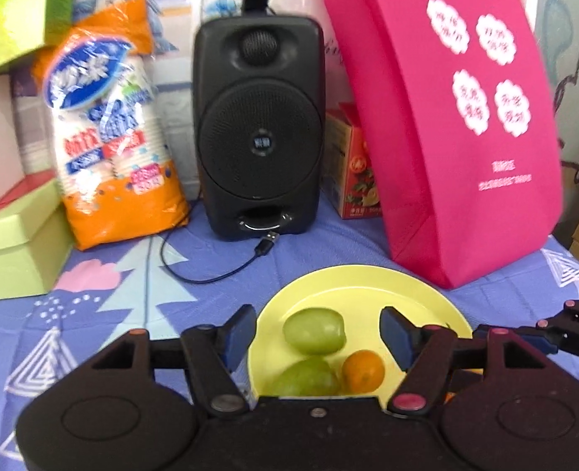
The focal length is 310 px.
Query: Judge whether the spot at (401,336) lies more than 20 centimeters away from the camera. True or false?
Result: false
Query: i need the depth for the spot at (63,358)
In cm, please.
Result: 20.4 centimeters or so.
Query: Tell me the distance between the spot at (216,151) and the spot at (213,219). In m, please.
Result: That's roughly 0.076 meters.
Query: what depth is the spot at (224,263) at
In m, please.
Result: Somewhere near 0.311 meters.
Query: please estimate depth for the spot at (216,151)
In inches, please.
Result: Maybe 11.0 inches.
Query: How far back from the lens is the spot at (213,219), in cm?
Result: Looks like 32.3 centimeters.
